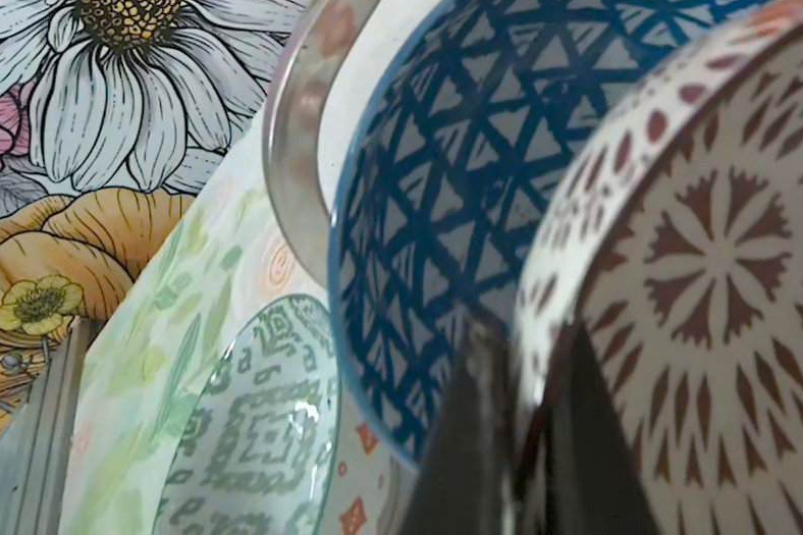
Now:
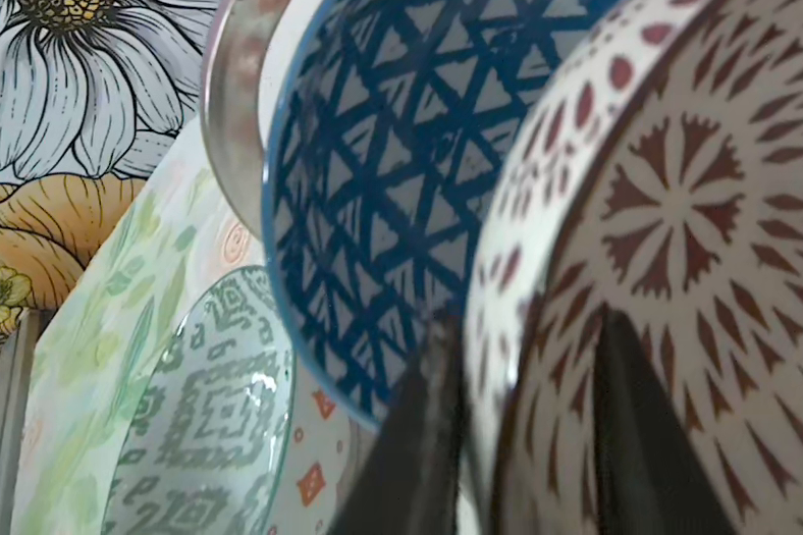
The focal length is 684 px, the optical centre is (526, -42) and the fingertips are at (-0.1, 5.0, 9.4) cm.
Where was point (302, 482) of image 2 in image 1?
[345, 516]
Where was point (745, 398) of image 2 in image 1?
[780, 459]
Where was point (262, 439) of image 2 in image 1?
[304, 467]
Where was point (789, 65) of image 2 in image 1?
out of view
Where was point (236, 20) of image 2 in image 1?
[301, 66]
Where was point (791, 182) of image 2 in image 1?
out of view
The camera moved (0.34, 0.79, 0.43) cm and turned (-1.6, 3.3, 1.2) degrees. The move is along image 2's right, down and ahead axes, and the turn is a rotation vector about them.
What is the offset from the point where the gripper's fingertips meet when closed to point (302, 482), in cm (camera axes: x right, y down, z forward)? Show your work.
Same point in image 1: (345, 516)
Lens distortion: small, but non-square pixels can throw off triangulation
Estimated depth: about 22.3 cm
Right of the camera: about -7.3 cm
Down from the camera: about 15.9 cm
Offset = (right, down, depth) - fingertips = (-7.3, 15.9, 22.3) - (-0.1, 5.0, 9.4) = (-7.2, 10.9, 12.9) cm
Would the fingertips close on that exact spot? no
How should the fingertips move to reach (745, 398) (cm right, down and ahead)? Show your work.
Same point in image 1: (780, 459)
Lens distortion: small, but non-square pixels can throw off triangulation
Estimated depth: about 12.4 cm
Right of the camera: about 4.0 cm
Down from the camera: about 7.4 cm
Offset = (right, down, depth) - fingertips = (4.0, 7.4, 12.4) - (-0.1, 5.0, 9.4) = (4.1, 2.4, 3.0) cm
Would the fingertips close on that exact spot? no
